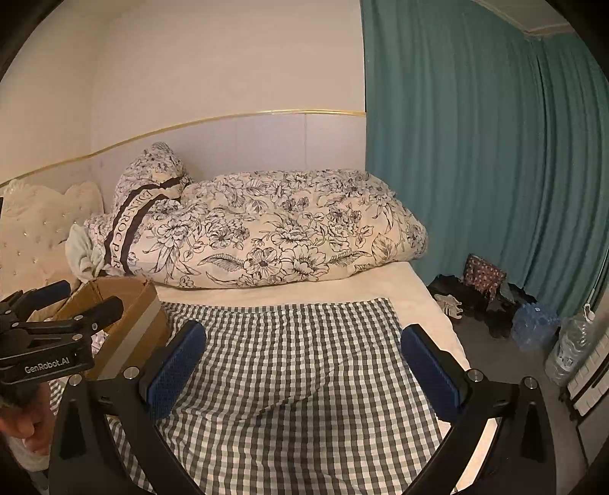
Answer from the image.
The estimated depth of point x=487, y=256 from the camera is 150.7 cm.
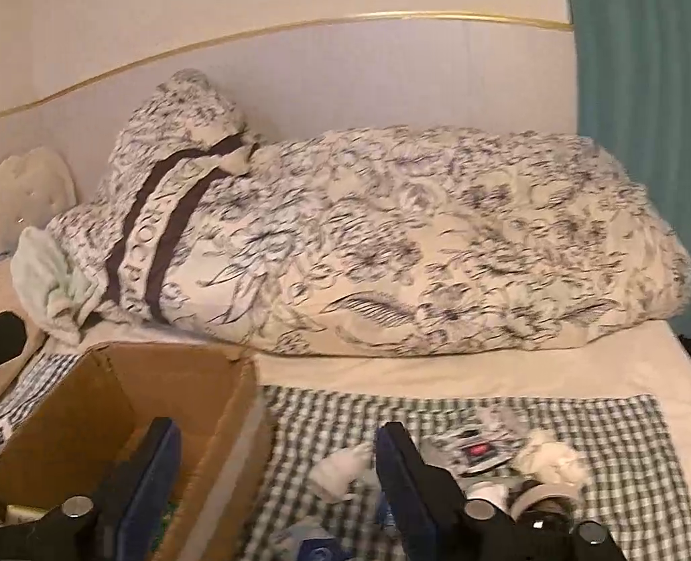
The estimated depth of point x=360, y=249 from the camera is 62.3 cm.
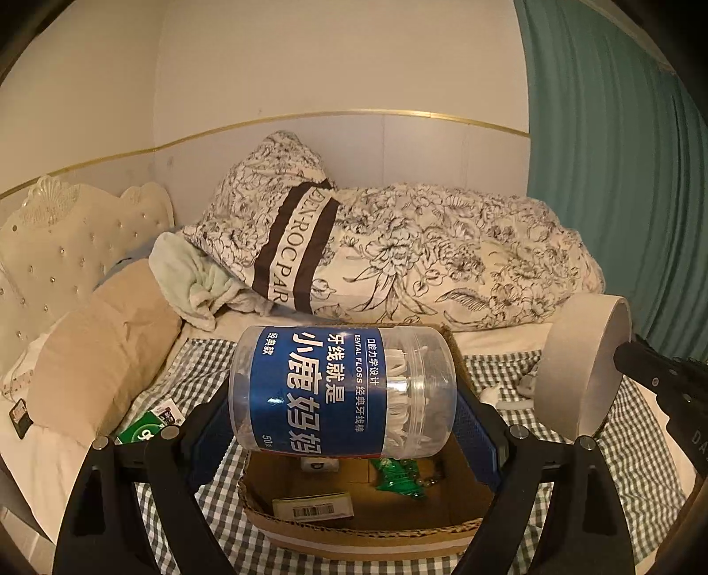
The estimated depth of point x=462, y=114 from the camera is 93.8 cm.
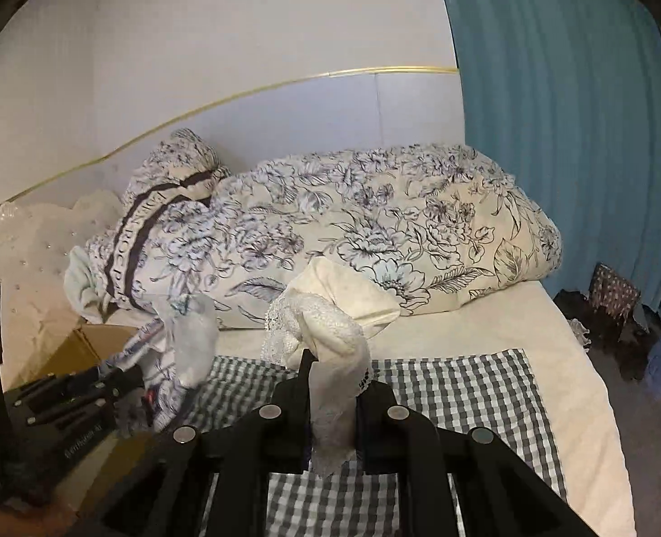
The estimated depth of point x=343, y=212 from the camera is 59.5 cm.
